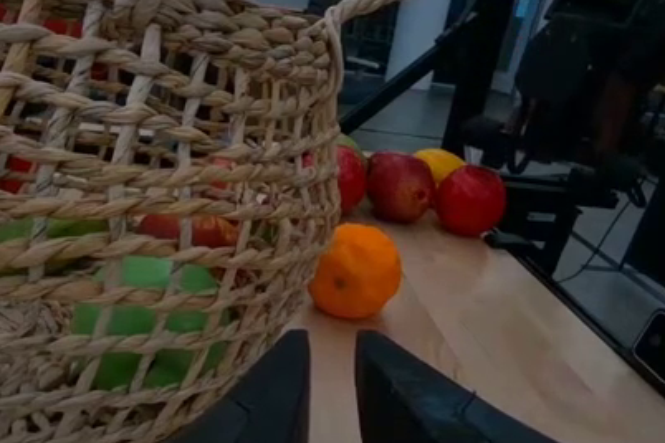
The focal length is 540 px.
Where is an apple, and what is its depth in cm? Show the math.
Location: (399, 176)
Edge pixels: (401, 154), (401, 222)
Span in pixels = 222 - 154 = 68 px
True span: about 8.3 cm
Depth = focal length * true span / span in pixels = 540 * 8.3 / 68 = 65.9 cm
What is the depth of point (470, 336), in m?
0.432
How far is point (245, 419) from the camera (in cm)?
6.9
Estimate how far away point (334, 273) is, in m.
0.409
